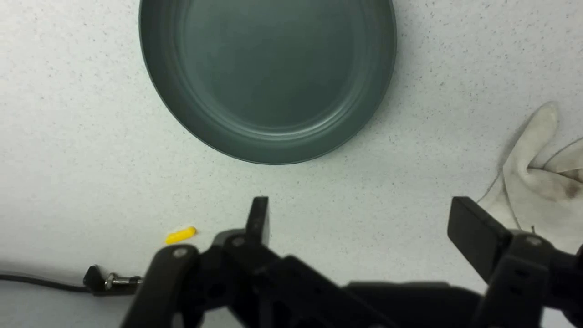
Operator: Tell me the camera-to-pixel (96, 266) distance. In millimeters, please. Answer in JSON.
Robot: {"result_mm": 583}
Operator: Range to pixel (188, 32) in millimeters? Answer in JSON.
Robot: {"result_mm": 357}
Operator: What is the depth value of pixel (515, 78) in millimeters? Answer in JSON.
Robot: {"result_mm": 348}
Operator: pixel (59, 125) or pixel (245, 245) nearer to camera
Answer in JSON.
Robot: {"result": "pixel (245, 245)"}
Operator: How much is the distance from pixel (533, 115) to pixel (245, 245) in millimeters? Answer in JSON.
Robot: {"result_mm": 387}
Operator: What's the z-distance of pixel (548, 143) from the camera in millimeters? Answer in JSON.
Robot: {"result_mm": 381}
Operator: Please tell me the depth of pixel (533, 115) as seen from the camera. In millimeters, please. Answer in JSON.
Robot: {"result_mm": 367}
